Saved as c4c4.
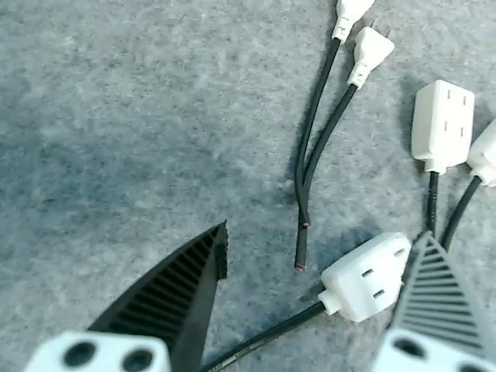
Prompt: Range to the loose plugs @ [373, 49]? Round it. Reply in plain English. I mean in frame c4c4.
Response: The loose plugs @ [373, 49] has a depth from the camera of 24 centimetres.

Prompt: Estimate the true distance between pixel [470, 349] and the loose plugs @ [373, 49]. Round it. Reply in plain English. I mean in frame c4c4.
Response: The estimated distance from the loose plugs @ [373, 49] to pixel [470, 349] is 21 centimetres.

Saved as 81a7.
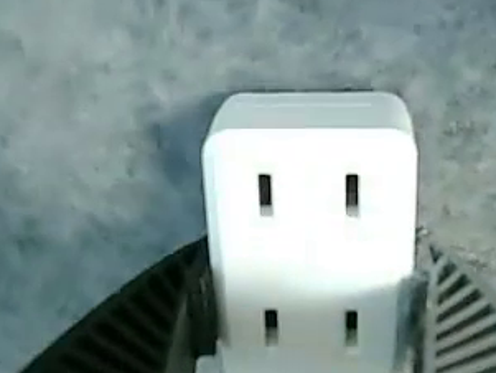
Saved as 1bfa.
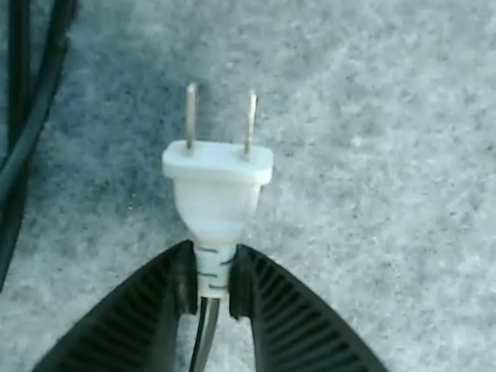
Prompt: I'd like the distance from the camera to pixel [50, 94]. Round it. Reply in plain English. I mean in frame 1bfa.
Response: Seen from the camera, pixel [50, 94] lies at a depth of 14 centimetres.

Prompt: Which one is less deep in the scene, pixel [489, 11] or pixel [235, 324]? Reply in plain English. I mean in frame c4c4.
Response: Looking at pixel [489, 11] and pixel [235, 324], what sits nearer the lens is pixel [235, 324].

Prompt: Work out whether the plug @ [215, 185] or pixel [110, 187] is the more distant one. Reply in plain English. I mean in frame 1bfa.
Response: Of the plug @ [215, 185] and pixel [110, 187], the more remote from the camera is pixel [110, 187].

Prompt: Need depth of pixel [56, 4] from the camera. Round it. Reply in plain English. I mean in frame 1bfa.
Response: Pixel [56, 4] sits 13 centimetres from the camera.

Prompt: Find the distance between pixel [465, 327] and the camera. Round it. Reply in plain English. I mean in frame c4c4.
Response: Relative to the camera, pixel [465, 327] sits at a depth of 8 centimetres.

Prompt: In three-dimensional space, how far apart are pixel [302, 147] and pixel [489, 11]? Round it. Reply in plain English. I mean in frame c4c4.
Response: Measured in 3D, the distance from pixel [302, 147] to pixel [489, 11] is 19 centimetres.

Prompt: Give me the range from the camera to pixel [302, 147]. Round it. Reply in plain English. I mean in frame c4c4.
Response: In camera coordinates, pixel [302, 147] has a depth of 23 centimetres.

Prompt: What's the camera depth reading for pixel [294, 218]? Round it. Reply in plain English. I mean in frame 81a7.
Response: The range from the camera to pixel [294, 218] is 12 centimetres.

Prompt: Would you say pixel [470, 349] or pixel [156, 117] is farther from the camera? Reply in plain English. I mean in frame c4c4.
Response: Of the pair pixel [470, 349] and pixel [156, 117], the one farther out is pixel [156, 117].

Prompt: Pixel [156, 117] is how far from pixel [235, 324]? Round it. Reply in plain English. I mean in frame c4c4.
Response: In the real scene, pixel [235, 324] and pixel [156, 117] are separated by 14 centimetres, point to point.

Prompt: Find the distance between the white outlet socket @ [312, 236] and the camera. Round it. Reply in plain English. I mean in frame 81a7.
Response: The white outlet socket @ [312, 236] appears at a camera distance of 12 centimetres.

